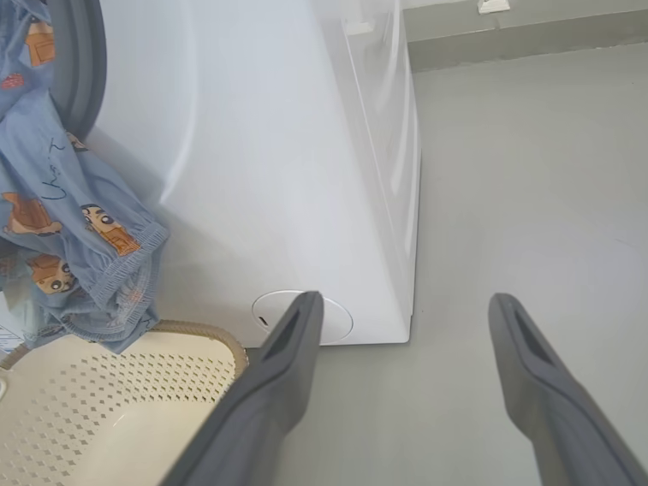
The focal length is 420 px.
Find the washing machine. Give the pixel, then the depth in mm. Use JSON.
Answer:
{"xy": [257, 142], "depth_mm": 311}

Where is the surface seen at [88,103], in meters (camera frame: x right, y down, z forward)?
(-0.170, -0.102, 0.341)

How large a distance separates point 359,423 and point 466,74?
830 mm

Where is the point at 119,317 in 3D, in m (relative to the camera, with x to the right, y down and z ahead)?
(-0.179, 0.067, 0.399)

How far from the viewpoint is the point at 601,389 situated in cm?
38.1

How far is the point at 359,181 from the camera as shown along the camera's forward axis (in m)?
0.319

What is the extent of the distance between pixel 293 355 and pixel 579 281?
510 millimetres

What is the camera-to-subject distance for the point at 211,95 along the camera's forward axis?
29.3 cm

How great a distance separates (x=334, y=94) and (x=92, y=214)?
21.4 cm

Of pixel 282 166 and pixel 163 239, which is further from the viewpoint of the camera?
pixel 163 239

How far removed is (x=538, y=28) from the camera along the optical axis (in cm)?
88.4

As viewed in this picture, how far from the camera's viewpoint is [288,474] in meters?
0.435

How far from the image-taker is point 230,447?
66 mm

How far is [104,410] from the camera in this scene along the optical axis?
54.2cm

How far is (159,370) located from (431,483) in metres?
0.318

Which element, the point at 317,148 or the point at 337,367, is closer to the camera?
the point at 317,148

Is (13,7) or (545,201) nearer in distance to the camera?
(13,7)

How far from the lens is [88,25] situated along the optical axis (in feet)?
0.975
